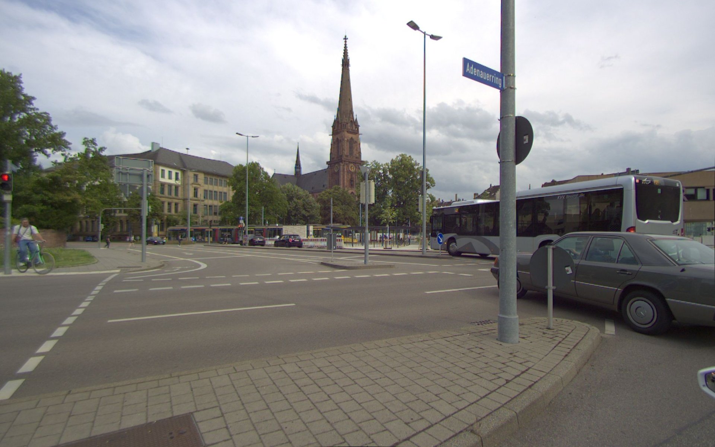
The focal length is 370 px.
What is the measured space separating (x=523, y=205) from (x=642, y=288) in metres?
13.7

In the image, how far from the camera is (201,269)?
529 inches

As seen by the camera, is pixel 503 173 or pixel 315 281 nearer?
pixel 503 173

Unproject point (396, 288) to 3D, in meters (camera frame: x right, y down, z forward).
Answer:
(0.87, 1.42, 8.68)

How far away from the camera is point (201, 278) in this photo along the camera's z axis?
395 inches

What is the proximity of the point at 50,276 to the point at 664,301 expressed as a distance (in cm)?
1412

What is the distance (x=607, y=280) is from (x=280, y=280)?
7.23m

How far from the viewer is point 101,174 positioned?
171 feet

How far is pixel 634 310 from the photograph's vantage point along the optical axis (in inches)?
215

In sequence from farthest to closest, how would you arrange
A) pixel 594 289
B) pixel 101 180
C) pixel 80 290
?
pixel 101 180 > pixel 80 290 > pixel 594 289

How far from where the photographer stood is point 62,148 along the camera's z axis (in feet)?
170

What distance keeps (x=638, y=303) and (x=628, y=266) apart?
52cm

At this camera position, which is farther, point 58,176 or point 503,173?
point 58,176

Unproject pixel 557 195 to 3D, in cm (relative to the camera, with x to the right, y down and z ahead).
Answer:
(795, -117, 1475)

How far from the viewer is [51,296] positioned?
7.37m

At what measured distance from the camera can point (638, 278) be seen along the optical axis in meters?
5.46

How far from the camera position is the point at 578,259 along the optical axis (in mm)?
6428

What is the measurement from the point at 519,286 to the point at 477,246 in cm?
1134

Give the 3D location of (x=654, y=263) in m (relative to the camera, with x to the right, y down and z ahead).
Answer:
(4.23, 0.52, 5.28)

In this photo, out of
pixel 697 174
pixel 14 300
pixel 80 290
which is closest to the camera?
pixel 14 300

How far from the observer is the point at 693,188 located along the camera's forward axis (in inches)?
1451

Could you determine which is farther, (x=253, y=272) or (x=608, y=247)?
(x=253, y=272)

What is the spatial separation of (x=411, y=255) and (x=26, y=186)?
52.6 metres
